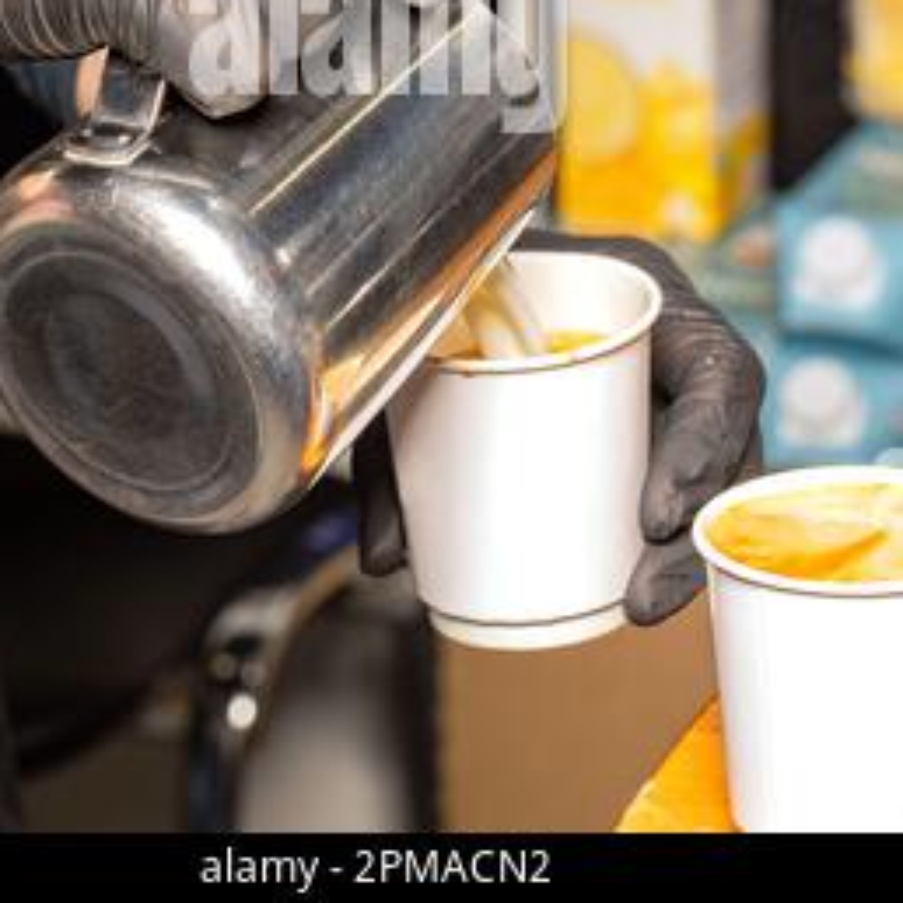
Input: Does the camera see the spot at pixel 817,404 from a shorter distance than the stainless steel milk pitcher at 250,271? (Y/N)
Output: N
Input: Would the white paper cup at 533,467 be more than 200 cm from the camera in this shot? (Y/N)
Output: N
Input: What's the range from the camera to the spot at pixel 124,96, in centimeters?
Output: 95.2 cm
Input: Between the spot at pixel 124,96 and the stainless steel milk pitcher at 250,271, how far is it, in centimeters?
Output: 4.6 cm
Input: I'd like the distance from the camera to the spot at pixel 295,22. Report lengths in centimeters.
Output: 95.4 cm
